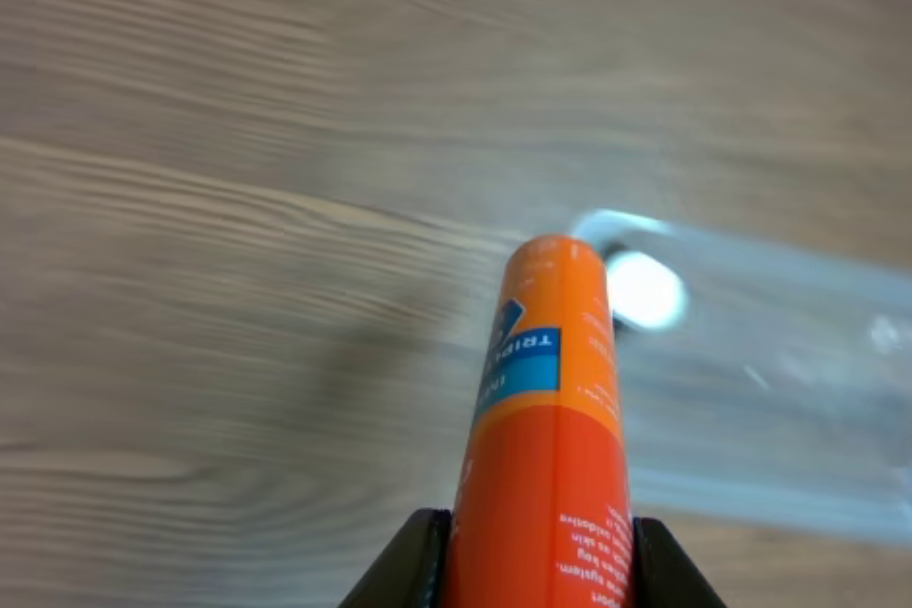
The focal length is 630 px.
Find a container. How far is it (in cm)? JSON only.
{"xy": [868, 404], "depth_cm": 42.5}
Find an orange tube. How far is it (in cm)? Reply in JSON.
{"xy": [538, 599], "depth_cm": 7.0}
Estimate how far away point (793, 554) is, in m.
0.418
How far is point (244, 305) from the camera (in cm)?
35.5
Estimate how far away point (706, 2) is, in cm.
39.7
